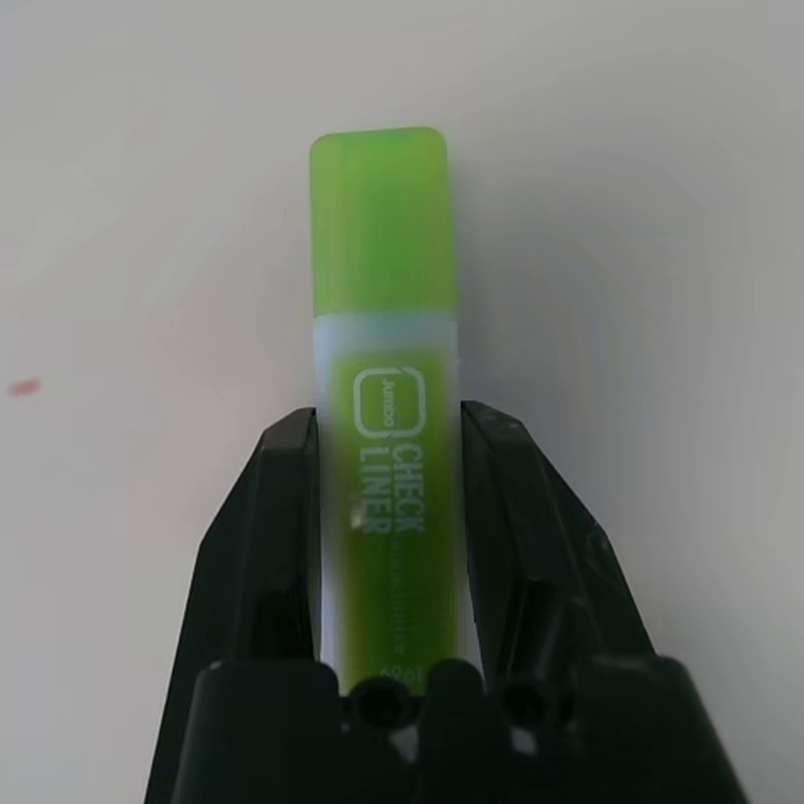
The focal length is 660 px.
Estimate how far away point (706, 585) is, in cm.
12.8
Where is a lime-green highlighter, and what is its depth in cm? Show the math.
Position in the image: (384, 335)
Edge pixels: (319, 413), (456, 406)
Size in pixels = √((456 - 319)² + (413 - 406)²) = 137 px
Physical size ≈ 2.3 cm
Distance from the camera = focal length × physical size / size in pixels = 660 × 2.3 / 137 = 11.1 cm
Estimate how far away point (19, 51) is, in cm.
19.1
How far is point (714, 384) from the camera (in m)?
0.130
